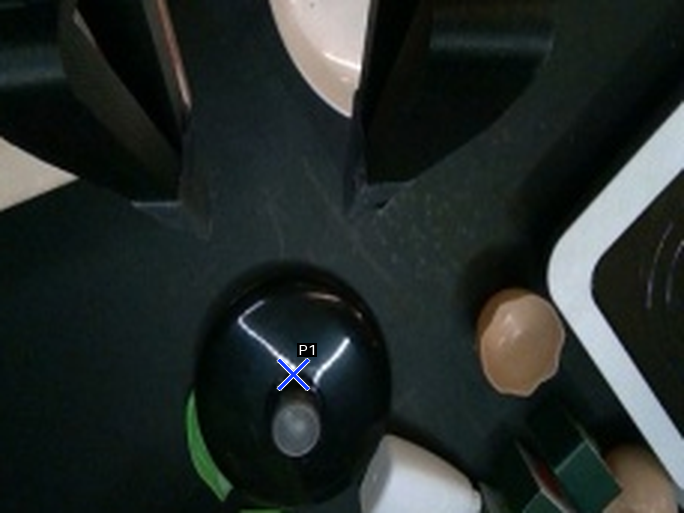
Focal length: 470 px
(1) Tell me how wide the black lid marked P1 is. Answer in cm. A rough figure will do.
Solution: 10 cm.
